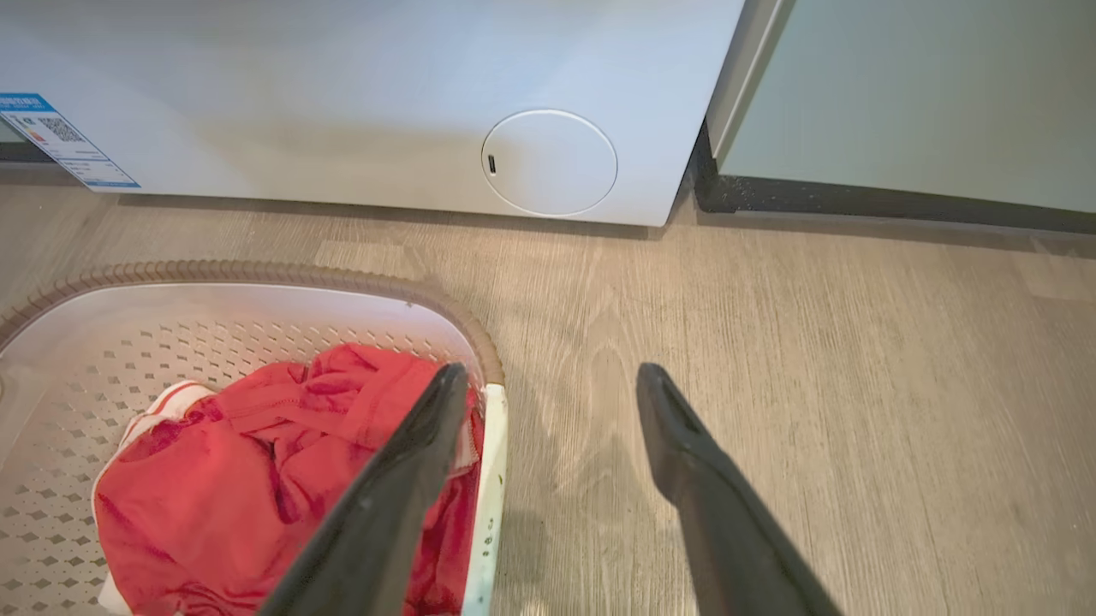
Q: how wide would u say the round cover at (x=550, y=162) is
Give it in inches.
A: 4.2 in.
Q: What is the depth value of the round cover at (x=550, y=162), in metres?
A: 0.339 m.
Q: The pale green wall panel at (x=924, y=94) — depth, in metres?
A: 0.273 m.
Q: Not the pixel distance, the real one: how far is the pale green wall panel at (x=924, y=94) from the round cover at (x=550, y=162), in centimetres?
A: 26.3 cm.
